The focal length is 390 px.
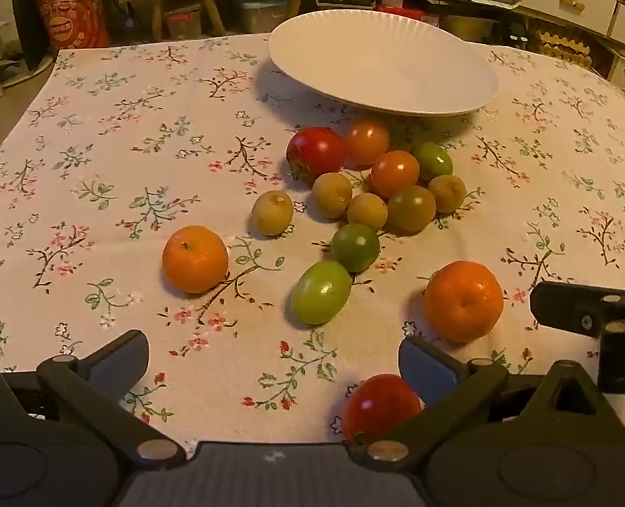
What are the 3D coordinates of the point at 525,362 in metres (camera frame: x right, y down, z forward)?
(0.119, 0.060, 0.188)

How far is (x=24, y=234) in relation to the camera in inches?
8.96

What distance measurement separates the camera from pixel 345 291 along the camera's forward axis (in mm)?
199

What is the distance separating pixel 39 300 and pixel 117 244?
6.4cm

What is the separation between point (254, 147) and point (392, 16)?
239mm

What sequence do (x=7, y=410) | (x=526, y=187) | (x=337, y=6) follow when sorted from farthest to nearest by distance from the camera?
(x=337, y=6), (x=526, y=187), (x=7, y=410)

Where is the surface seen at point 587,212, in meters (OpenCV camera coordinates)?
(0.221, -0.031, 0.255)

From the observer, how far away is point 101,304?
0.664ft

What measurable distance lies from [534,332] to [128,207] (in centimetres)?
27.1

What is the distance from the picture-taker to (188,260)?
19.5 cm

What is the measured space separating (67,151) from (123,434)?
30.5 cm

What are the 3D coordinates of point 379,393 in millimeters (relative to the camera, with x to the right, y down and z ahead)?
(28, 58, 154)

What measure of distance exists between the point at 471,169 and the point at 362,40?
19.1cm

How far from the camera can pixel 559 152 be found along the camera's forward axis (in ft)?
0.986

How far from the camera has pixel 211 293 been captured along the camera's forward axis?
21.3 centimetres

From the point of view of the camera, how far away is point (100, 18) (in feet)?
3.368

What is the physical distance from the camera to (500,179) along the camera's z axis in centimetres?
27.1

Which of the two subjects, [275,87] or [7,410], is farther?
[275,87]

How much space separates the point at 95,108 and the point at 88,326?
23.4 cm

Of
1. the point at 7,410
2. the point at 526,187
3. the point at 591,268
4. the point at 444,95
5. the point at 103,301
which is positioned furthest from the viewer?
the point at 444,95

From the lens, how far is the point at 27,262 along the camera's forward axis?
0.701 ft

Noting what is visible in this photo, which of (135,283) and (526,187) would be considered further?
(526,187)
